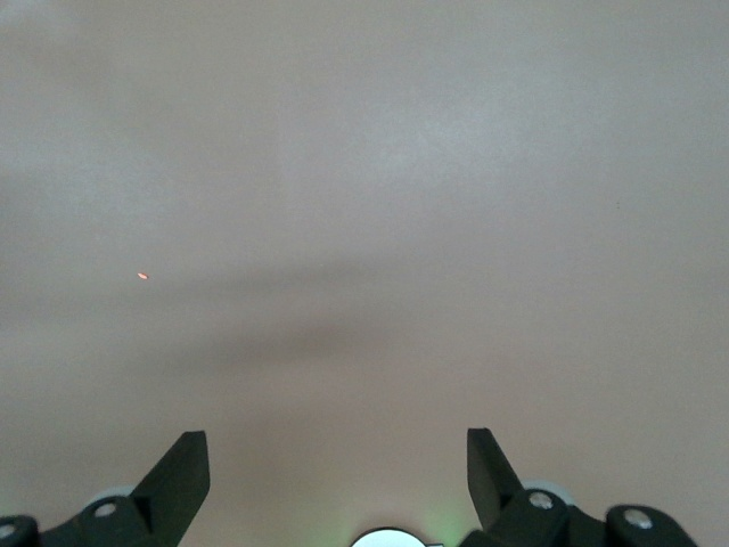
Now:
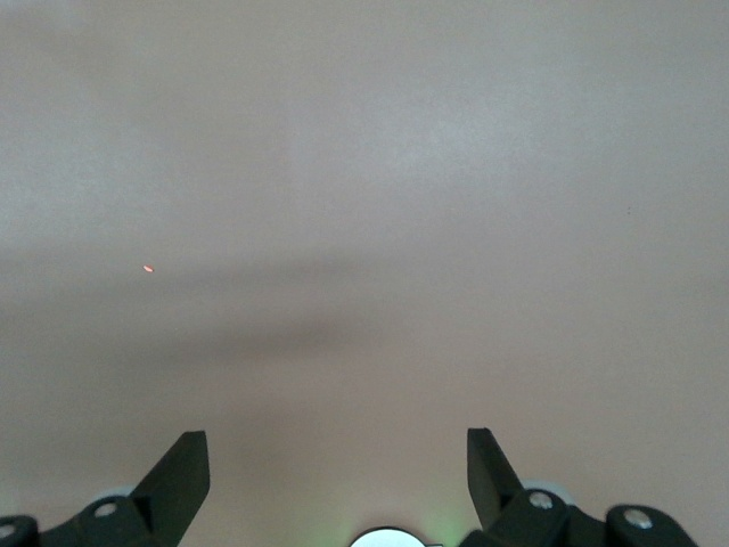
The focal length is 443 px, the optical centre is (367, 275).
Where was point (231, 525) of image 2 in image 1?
[232, 530]
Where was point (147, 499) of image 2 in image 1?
on the gripper
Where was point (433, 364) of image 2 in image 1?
[428, 363]
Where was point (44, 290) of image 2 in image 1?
[41, 299]
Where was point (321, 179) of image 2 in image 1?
[311, 182]
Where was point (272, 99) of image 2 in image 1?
[260, 105]
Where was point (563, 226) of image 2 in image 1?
[553, 222]
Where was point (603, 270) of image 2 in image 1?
[594, 265]
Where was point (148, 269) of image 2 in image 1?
[143, 276]
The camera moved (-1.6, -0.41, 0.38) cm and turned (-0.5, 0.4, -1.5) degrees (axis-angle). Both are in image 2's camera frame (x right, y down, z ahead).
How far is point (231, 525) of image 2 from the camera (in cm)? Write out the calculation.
In image 1: (232, 530)
Lens distortion: small
With the camera's turn undone = (232, 530) rotated by (0.5, -0.4, 1.5) degrees = (223, 522)
Shift in x = 223 - 231 = -8 px, too small to triangulate
Depth by eye ≈ 74.2 cm
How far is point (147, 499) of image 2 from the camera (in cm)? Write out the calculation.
In image 1: it moves with the camera, so can't triangulate
Depth by eye ≈ 11.3 cm
